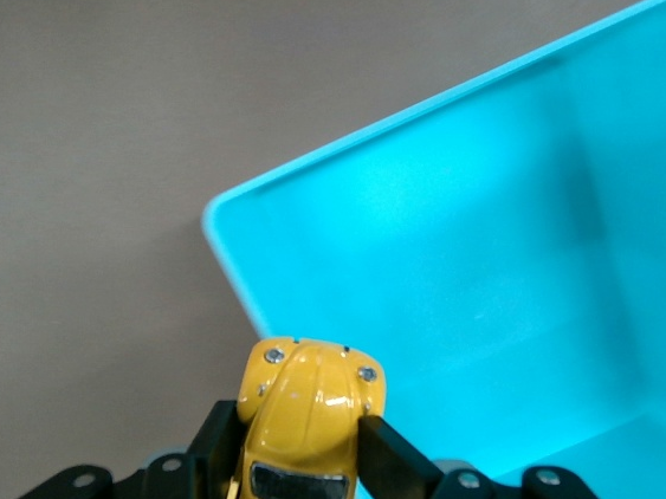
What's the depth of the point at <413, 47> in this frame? Around 11.4 inches.
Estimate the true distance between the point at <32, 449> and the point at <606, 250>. It comes to 17.7 inches.
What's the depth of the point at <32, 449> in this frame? Looks like 13.4 inches.
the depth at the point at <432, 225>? Around 12.5 inches.
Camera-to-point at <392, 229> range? Somewhere near 12.5 inches.
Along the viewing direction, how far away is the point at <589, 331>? Roughly 13.6 inches from the viewpoint.
